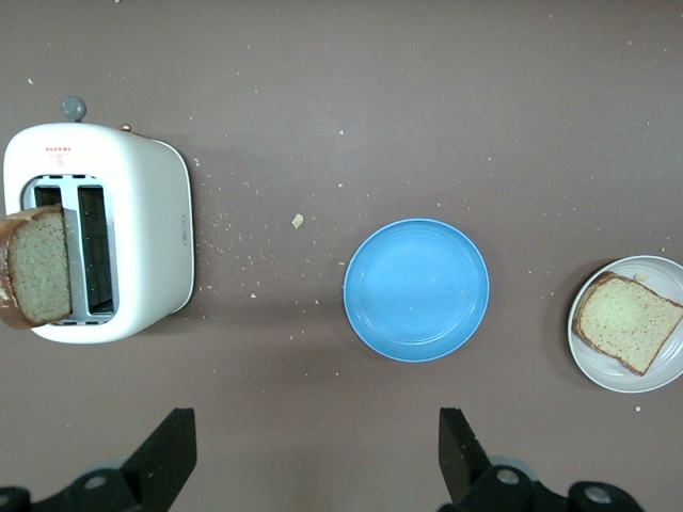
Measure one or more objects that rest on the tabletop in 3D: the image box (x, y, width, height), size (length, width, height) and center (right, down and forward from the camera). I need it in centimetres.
blue plate: [344, 219, 146, 144], [19.5, 19.3, 1.7], [10.3, 4.8, 57.5] cm

